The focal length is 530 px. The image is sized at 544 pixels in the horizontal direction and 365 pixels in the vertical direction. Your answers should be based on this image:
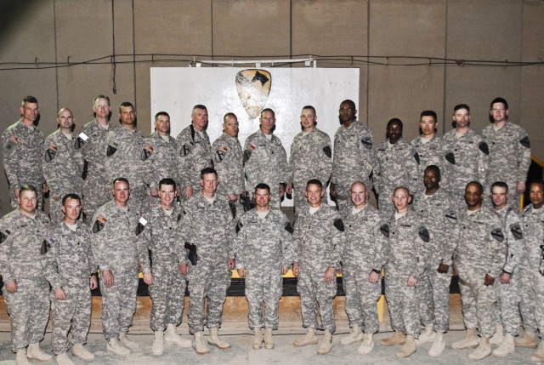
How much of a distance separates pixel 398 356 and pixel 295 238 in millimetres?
1507

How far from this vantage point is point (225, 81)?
26.6 ft

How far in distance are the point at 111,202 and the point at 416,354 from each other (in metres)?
3.34

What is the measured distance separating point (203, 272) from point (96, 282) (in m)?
1.05

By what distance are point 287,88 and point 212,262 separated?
3.75 m

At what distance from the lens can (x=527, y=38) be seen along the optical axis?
8.29m

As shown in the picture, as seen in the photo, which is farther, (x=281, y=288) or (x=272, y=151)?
(x=272, y=151)

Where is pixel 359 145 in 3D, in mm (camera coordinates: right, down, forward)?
(1081, -459, 6492)

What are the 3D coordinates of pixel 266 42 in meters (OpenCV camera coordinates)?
(-0.09, -2.15, 8.16)

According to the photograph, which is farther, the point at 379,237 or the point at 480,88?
the point at 480,88

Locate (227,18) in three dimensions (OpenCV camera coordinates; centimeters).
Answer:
(-69, -252, 812)

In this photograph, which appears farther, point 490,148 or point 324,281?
point 490,148

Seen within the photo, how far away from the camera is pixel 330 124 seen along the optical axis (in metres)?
8.12

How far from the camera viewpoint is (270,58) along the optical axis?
8.16 m

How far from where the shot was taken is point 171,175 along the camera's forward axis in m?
6.30

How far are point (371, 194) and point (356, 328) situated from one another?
3346mm

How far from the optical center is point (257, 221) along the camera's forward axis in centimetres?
525

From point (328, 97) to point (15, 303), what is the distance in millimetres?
5165

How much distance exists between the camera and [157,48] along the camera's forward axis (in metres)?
8.15

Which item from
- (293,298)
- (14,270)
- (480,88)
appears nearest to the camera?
(14,270)

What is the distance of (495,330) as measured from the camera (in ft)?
17.0

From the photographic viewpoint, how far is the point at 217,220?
17.3 feet

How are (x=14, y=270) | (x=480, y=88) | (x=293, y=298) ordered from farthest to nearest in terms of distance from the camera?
(x=480, y=88), (x=293, y=298), (x=14, y=270)
